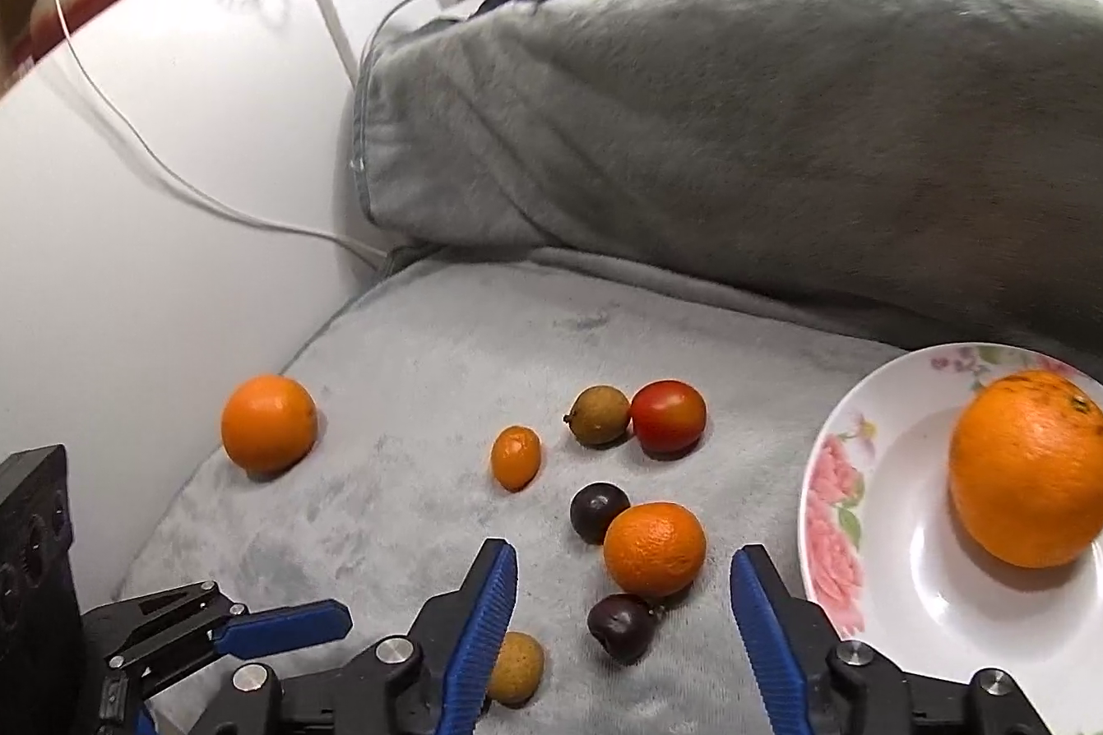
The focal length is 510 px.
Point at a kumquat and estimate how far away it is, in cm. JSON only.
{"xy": [516, 457], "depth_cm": 22.7}
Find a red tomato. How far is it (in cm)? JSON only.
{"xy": [668, 417], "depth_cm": 21.2}
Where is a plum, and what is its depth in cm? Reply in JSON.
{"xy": [622, 628], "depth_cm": 16.3}
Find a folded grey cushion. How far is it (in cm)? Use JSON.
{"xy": [780, 112], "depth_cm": 17.6}
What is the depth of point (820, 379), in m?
0.23
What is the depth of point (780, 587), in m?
0.10
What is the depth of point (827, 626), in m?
0.09
